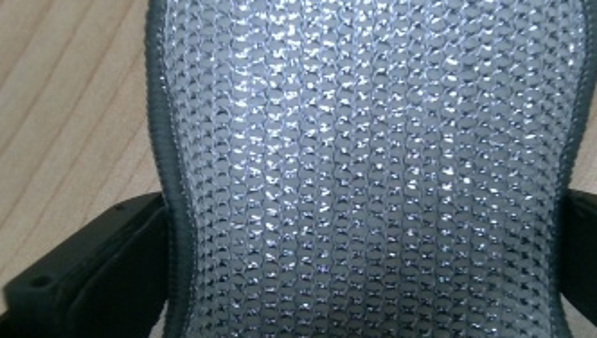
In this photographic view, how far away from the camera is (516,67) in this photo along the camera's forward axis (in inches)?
2.80

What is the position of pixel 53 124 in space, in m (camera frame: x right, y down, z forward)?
(-0.060, -0.011, 0.098)

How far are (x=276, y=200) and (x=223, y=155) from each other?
0.042 feet

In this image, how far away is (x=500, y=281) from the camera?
73 mm

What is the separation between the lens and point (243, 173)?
0.241 feet

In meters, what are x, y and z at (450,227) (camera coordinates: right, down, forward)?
(0.029, 0.011, 0.073)

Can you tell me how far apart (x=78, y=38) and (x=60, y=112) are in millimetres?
18

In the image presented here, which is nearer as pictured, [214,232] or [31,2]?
[214,232]

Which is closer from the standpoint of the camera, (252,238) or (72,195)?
(252,238)

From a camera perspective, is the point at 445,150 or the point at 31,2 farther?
the point at 31,2

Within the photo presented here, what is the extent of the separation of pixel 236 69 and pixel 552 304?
7.7 centimetres

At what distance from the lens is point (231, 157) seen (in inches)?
2.91

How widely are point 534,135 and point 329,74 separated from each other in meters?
0.041

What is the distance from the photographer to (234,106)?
73 mm

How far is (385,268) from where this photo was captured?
7.3 cm

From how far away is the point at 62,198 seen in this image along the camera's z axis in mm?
98

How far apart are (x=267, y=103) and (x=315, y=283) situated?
0.115 feet

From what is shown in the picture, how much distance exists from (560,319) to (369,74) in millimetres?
62

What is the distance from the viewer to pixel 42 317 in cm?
5.5

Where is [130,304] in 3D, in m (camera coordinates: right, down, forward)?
(-0.029, 0.024, 0.069)

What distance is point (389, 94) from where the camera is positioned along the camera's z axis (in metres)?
0.072
